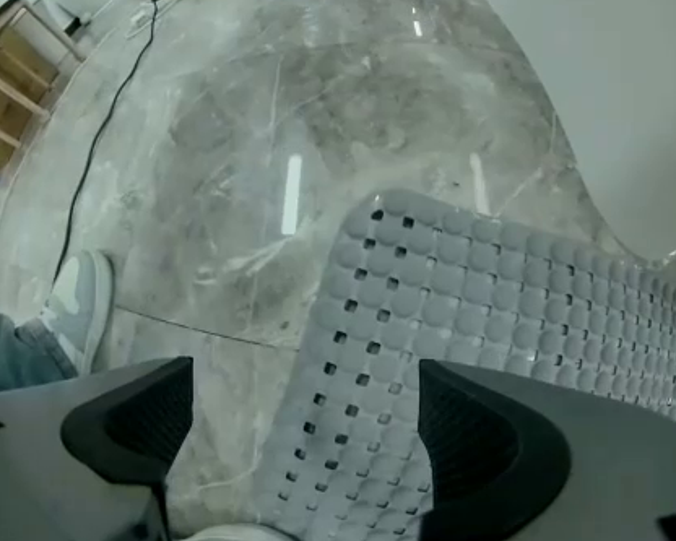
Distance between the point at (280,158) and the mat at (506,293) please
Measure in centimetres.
26.3 cm
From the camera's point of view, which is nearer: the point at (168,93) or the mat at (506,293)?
the mat at (506,293)
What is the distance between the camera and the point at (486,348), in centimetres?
19.4 cm
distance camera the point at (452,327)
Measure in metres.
0.200 m
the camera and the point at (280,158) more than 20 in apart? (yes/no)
no
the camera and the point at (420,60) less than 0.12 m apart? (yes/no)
no
